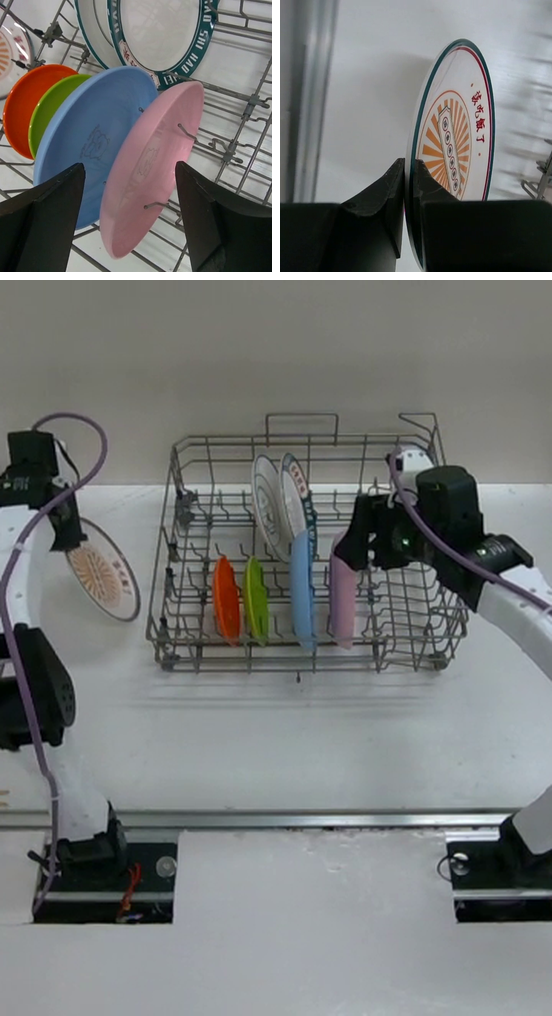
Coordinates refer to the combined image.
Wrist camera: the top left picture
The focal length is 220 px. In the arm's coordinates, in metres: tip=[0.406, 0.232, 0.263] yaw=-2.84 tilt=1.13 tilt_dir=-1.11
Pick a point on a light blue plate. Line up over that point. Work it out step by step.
Light blue plate: at (91, 136)
Where the gripper would land: (181, 179)
Gap right in the image ≈ -0.071 m
Gap up in the image ≈ 0.041 m
Image right, in the arm's axes = (cos(yaw), sin(yaw)) = (cos(-2.84), sin(-2.84)) = (-0.955, -0.297)
Image up, in the arm's axes = (-sin(yaw), cos(yaw)) = (0.297, -0.955)
Move = gap right · image right + gap up · image up = -0.071 · (-0.955, -0.297) + 0.041 · (0.297, -0.955) = (0.080, -0.018) m
Target = tip + move = (0.406, 0.232) + (0.080, -0.018) = (0.486, 0.214) m
Length of the move = √(0.080² + (-0.018)²) = 0.082 m
Lined up before the move (within 0.02 m)? 0.082 ≥ 0.02, so no
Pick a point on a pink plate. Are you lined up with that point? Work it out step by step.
Pink plate: at (153, 164)
Where the gripper would land: (181, 179)
Gap right in the image ≈ -0.015 m
Gap up in the image ≈ 0.013 m
Image right, in the arm's axes = (cos(yaw), sin(yaw)) = (cos(-2.84), sin(-2.84)) = (-0.955, -0.297)
Image up, in the arm's axes = (-sin(yaw), cos(yaw)) = (0.297, -0.955)
Move = gap right · image right + gap up · image up = -0.015 · (-0.955, -0.297) + 0.013 · (0.297, -0.955) = (0.018, -0.008) m
Target = tip + move = (0.406, 0.232) + (0.018, -0.008) = (0.424, 0.224) m
Length of the move = √(0.018² + (-0.008)²) = 0.01970 m
Lined up (within 0.02 m)? 0.01970 < 0.02, so yes
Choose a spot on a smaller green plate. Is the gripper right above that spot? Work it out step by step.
Smaller green plate: at (49, 110)
Where the gripper would land: (181, 179)
Gap right in the image ≈ -0.133 m
Gap up in the image ≈ 0.079 m
Image right, in the arm's axes = (cos(yaw), sin(yaw)) = (cos(-2.84), sin(-2.84)) = (-0.955, -0.297)
Image up, in the arm's axes = (-sin(yaw), cos(yaw)) = (0.297, -0.955)
Move = gap right · image right + gap up · image up = -0.133 · (-0.955, -0.297) + 0.079 · (0.297, -0.955) = (0.150, -0.036) m
Target = tip + move = (0.406, 0.232) + (0.150, -0.036) = (0.556, 0.196) m
Length of the move = √(0.150² + (-0.036)²) = 0.154 m
Lined up (within 0.02 m)? 0.154 ≥ 0.02, so no
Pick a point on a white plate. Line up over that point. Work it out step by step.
White plate: at (91, 28)
Where the gripper would land: (181, 179)
Gap right in the image ≈ -0.062 m
Gap up in the image ≈ 0.158 m
Image right, in the arm's axes = (cos(yaw), sin(yaw)) = (cos(-2.84), sin(-2.84)) = (-0.955, -0.297)
Image up, in the arm's axes = (-sin(yaw), cos(yaw)) = (0.297, -0.955)
Move = gap right · image right + gap up · image up = -0.062 · (-0.955, -0.297) + 0.158 · (0.297, -0.955) = (0.106, -0.132) m
Target = tip + move = (0.406, 0.232) + (0.106, -0.132) = (0.512, 0.100) m
Length of the move = √(0.106² + (-0.132)²) = 0.169 m
Lined up before the move (within 0.02 m)? 0.169 ≥ 0.02, so no
